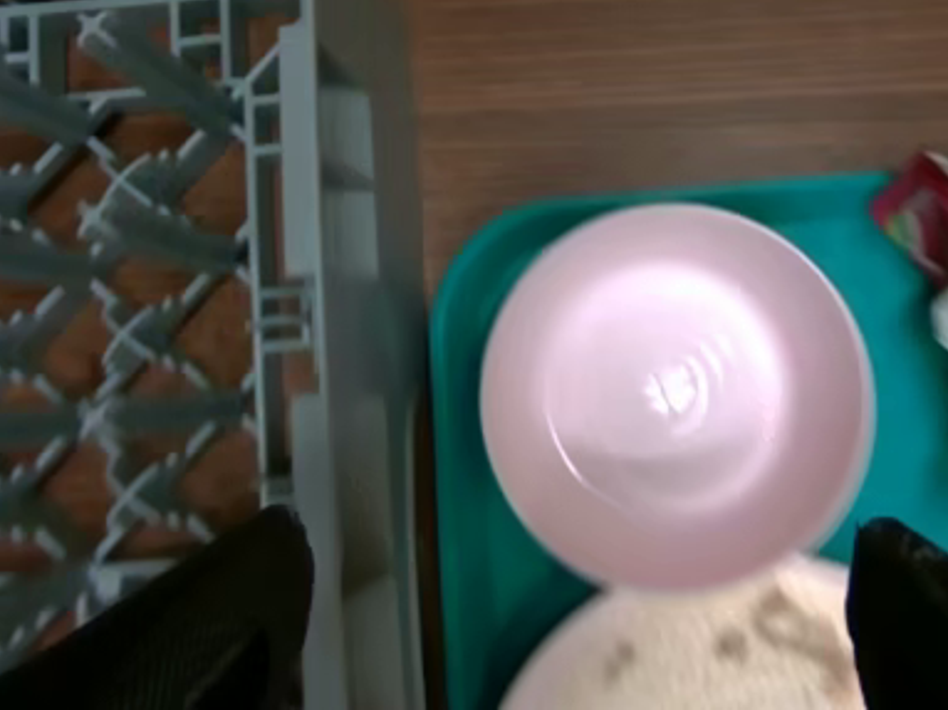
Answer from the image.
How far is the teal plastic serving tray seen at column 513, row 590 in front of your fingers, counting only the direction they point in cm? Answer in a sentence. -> Moving straight along its axis, the tool tip reaches the level of the teal plastic serving tray after 13.4 cm.
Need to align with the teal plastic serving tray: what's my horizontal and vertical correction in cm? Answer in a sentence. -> Lining up the fingers on the teal plastic serving tray means moving them 2.4 cm to the left and 15.6 cm down.
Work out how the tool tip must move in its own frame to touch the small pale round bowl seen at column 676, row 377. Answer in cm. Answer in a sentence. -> You'd move 3.1 cm to the right, 7.9 cm down and 15.4 cm forward.
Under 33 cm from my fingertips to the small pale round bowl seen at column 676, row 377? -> yes
